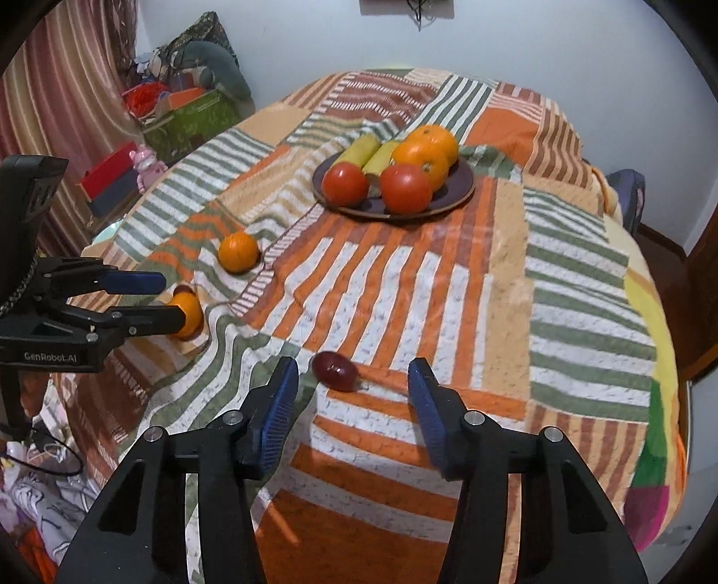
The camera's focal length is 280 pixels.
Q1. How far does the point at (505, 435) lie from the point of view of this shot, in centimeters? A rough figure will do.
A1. 7 centimeters

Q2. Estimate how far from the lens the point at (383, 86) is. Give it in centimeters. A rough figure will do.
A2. 43 centimeters

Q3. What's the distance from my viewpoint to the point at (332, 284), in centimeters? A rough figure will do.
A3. 21 centimeters

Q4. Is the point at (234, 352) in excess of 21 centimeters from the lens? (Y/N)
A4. N

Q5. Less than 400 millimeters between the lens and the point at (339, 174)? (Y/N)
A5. Y

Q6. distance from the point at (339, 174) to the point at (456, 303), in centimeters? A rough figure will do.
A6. 16 centimeters

